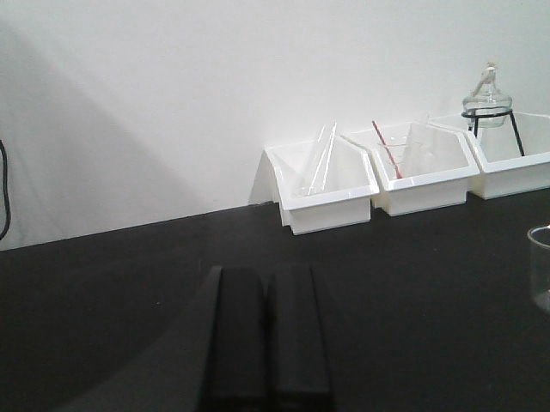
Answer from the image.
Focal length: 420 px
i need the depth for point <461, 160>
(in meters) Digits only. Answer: 0.698
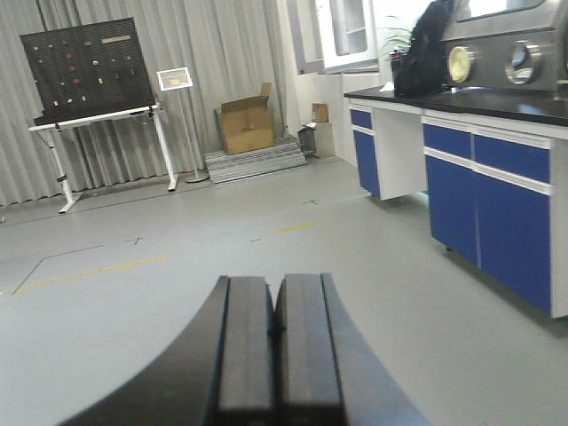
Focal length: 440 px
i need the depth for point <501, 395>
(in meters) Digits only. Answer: 1.284
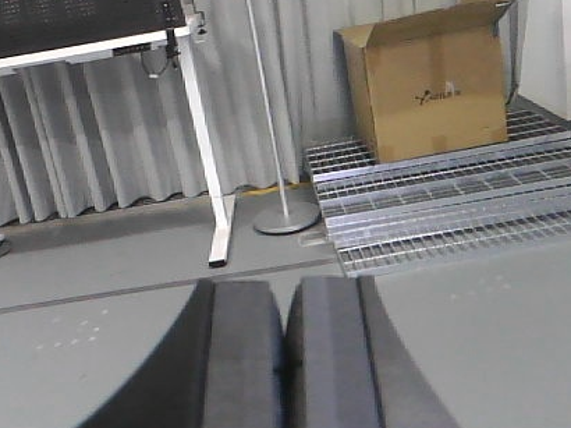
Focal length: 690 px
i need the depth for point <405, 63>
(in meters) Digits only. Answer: 2.413
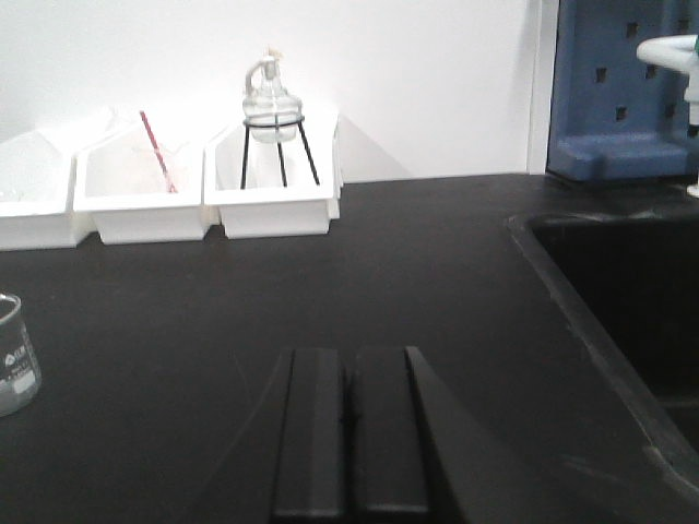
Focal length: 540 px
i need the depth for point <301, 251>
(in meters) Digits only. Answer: 0.641
